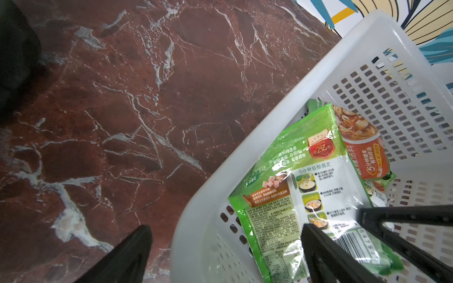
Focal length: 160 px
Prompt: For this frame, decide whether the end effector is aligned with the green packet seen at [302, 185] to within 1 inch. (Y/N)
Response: N.

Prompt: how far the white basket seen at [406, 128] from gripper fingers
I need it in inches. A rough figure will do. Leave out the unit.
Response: 13

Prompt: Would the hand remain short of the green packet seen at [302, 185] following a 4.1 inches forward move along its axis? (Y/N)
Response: N.

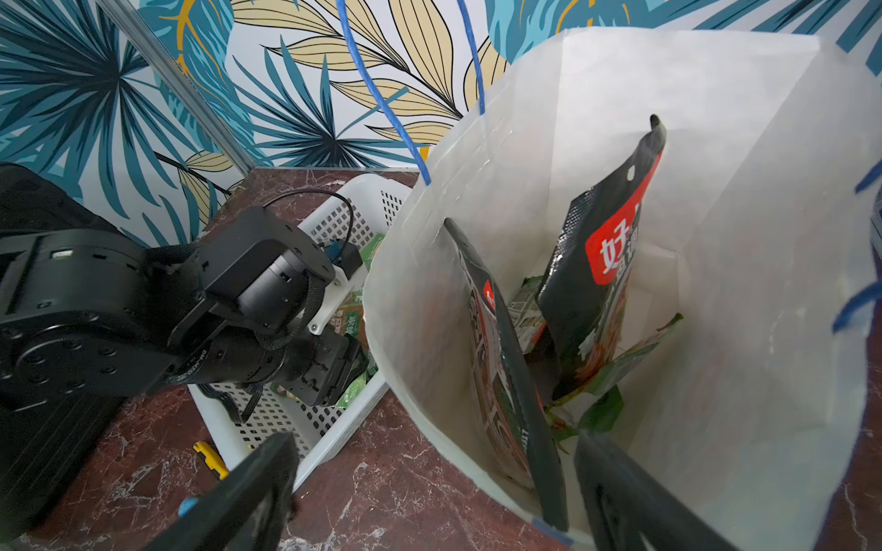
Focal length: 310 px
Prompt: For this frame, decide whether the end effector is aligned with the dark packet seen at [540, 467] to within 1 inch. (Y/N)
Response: N.

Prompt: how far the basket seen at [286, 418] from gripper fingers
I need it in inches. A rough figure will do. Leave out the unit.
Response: 15

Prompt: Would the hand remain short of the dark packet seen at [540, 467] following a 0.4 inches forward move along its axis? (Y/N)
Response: Y.

